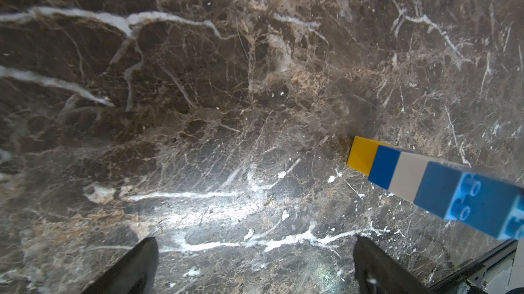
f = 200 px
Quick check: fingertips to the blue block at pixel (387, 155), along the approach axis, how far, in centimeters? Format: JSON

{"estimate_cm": 8.0}

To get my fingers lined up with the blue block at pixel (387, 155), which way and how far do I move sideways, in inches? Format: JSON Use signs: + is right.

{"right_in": 4.4}

